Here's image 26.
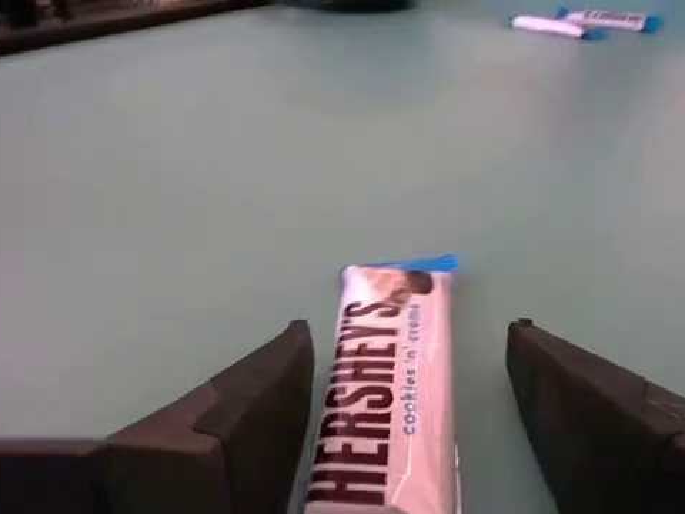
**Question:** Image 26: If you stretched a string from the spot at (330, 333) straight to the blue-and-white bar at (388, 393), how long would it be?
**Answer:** ~29 mm.

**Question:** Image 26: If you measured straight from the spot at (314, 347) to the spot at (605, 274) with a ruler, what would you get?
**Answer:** ~84 mm.

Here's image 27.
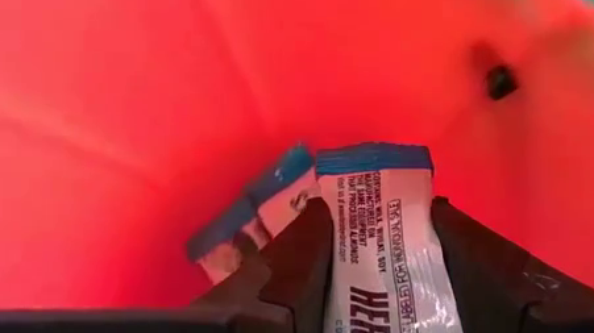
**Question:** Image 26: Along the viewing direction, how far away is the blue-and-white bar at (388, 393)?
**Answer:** ~94 mm.

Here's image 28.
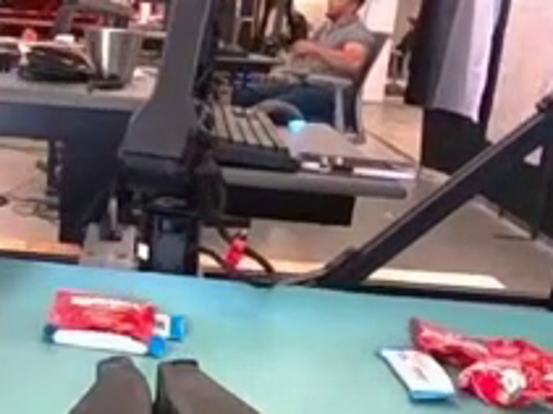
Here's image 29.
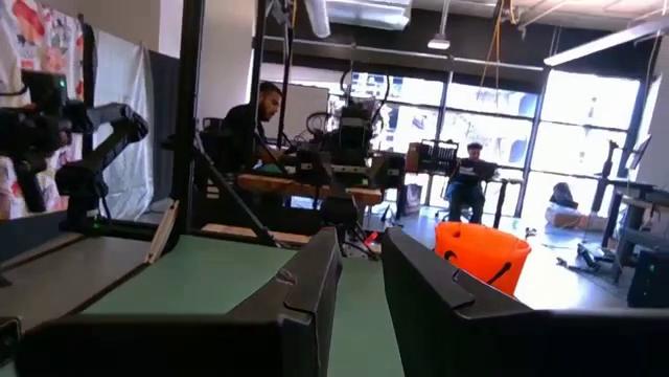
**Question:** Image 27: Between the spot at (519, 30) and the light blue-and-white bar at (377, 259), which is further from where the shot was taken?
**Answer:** The spot at (519, 30).

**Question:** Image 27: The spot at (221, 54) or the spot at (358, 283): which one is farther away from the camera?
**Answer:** The spot at (221, 54).

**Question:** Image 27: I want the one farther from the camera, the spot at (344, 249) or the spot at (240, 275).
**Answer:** The spot at (344, 249).

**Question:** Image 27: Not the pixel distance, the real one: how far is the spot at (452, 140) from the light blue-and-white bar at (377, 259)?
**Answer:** ~97 mm.

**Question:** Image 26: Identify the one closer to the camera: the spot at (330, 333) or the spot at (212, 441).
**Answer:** The spot at (212, 441).

